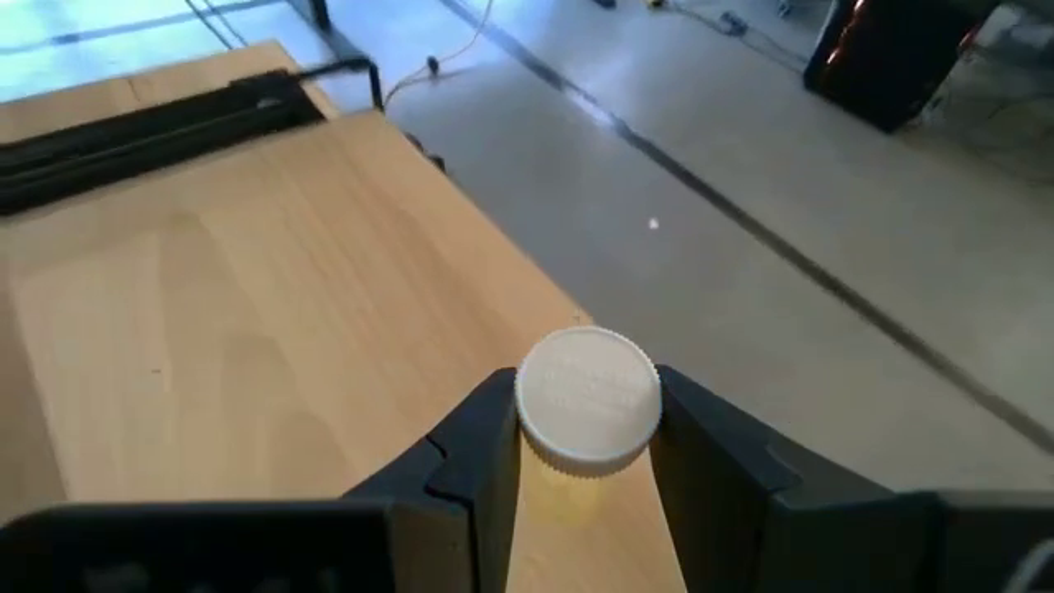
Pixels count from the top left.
**Please tell me the depth of the white cap as seen from the camera. I need it in cm.**
roughly 9.4 cm

**What width must the gripper clear to close on the white cap, in cm?**
roughly 2.5 cm

